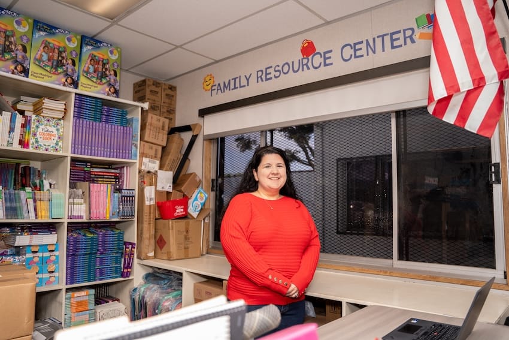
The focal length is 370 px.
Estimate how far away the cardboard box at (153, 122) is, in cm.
352.7
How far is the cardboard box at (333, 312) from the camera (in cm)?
241.8
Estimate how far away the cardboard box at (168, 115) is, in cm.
400.0
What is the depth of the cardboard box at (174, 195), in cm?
351.2
